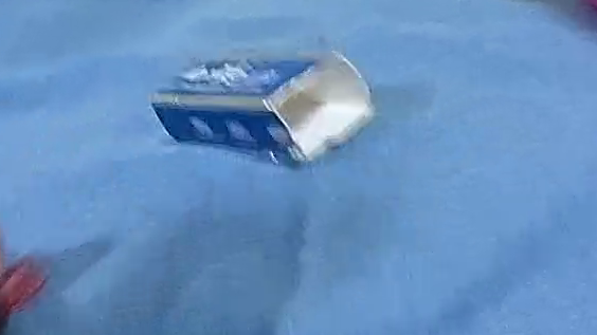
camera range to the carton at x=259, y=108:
28.1 cm
